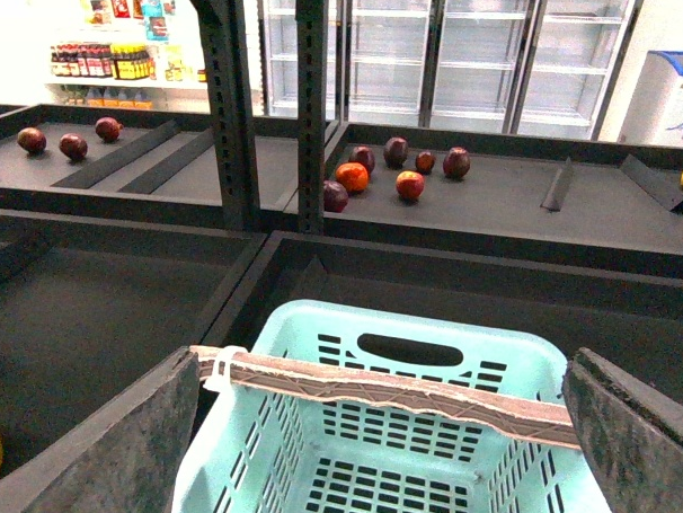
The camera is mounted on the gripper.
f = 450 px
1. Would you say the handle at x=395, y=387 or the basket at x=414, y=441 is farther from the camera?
The basket
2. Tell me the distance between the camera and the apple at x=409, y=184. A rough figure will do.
About 1173 mm
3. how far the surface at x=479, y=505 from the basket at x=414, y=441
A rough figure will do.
About 93 mm
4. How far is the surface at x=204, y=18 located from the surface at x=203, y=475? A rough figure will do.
About 666 mm
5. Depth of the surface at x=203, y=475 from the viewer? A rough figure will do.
About 302 mm
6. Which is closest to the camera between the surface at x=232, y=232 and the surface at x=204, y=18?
The surface at x=204, y=18
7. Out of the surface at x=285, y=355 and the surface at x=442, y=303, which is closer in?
The surface at x=285, y=355
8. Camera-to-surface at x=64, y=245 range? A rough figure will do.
About 957 mm
